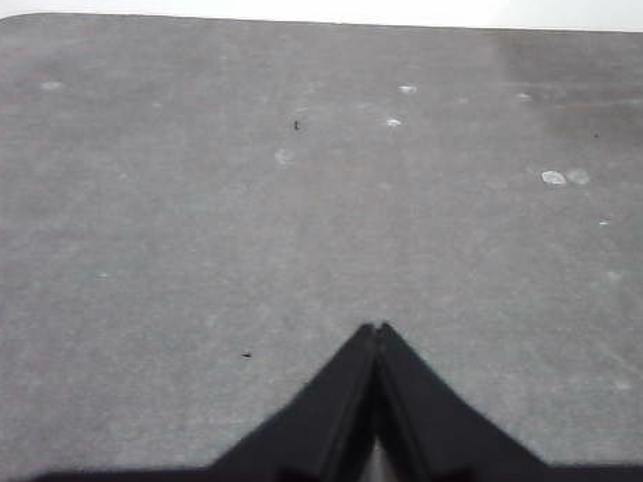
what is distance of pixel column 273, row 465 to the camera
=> roughly 3.2 inches
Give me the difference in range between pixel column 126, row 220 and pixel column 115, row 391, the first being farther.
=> roughly 4.0 inches
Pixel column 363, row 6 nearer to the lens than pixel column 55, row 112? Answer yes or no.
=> no
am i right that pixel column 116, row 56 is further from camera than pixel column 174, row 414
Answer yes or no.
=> yes
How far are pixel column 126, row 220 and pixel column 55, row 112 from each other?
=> roughly 6.7 inches
